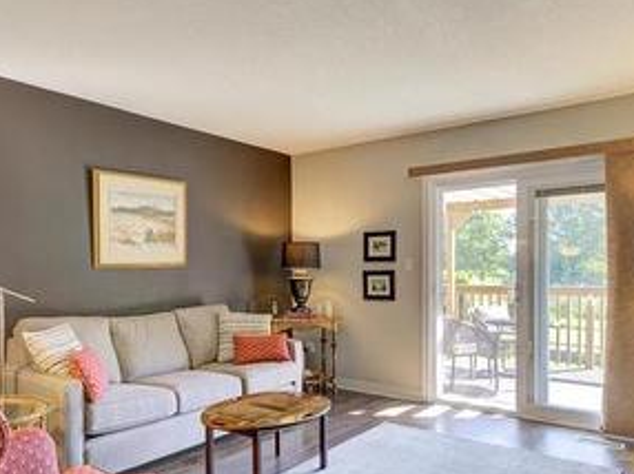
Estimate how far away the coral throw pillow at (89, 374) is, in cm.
295.5
